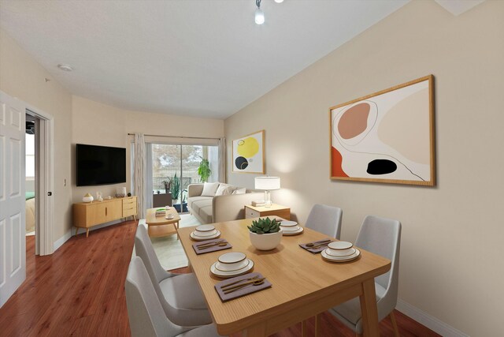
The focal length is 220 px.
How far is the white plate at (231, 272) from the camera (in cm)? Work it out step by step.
Edge pixels: (209, 270), (253, 267)
True size ≈ 21.8 cm
Size in pixels = √((253 - 209)² + (270 - 267)²) = 44 px
Depth = focal length × true size / size in pixels = 220 × 21.8 / 44 = 109.0 cm
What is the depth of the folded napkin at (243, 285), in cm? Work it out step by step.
Edge pixels: (217, 294), (265, 278)
True size ≈ 22.3 cm
Size in pixels = √((265 - 217)² + (294 - 278)²) = 51 px
Depth = focal length × true size / size in pixels = 220 × 22.3 / 51 = 96.2 cm
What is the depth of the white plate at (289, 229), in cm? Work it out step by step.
Edge pixels: (281, 229), (301, 228)
True size ≈ 16.0 cm
Size in pixels = √((301 - 281)² + (229 - 228)²) = 20 px
Depth = focal length × true size / size in pixels = 220 × 16.0 / 20 = 176.0 cm
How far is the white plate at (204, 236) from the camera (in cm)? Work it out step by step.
Edge pixels: (189, 236), (220, 234)
True size ≈ 22.8 cm
Size in pixels = √((220 - 189)² + (236 - 234)²) = 31 px
Depth = focal length × true size / size in pixels = 220 × 22.8 / 31 = 161.8 cm
